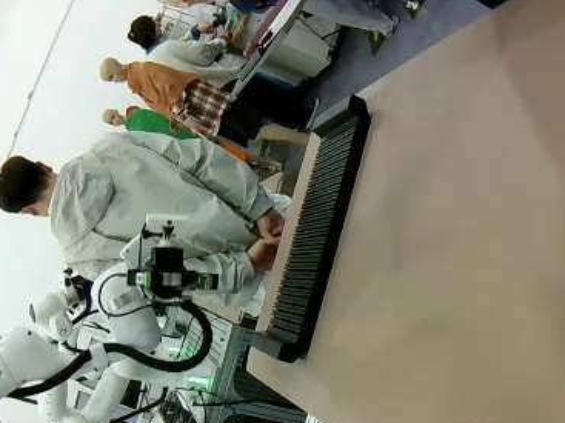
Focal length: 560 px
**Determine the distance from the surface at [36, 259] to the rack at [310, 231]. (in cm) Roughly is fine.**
440 cm

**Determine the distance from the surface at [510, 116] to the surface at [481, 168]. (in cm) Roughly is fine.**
7 cm

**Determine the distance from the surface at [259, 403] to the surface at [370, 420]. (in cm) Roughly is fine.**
155 cm

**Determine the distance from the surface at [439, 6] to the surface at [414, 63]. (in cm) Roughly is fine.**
216 cm

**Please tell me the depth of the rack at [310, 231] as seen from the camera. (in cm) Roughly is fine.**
102 cm

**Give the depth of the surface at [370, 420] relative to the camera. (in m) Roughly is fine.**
0.64 m

